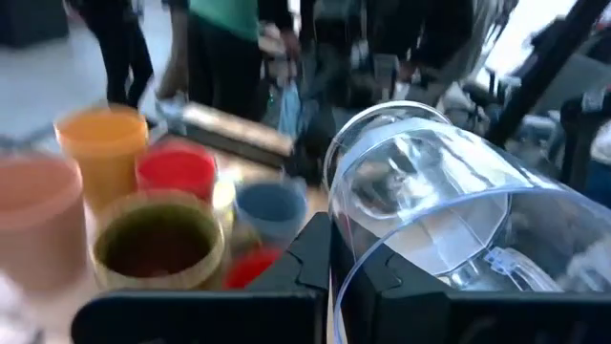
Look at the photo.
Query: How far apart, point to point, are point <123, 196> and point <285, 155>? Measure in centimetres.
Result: 52.8 centimetres.
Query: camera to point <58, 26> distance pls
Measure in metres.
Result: 2.725 metres.
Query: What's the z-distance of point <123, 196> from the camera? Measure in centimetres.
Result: 35.7 centimetres.
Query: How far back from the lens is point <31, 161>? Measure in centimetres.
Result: 28.1 centimetres.
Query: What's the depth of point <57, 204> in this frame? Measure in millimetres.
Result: 249 millimetres.
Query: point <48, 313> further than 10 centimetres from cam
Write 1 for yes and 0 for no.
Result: 1
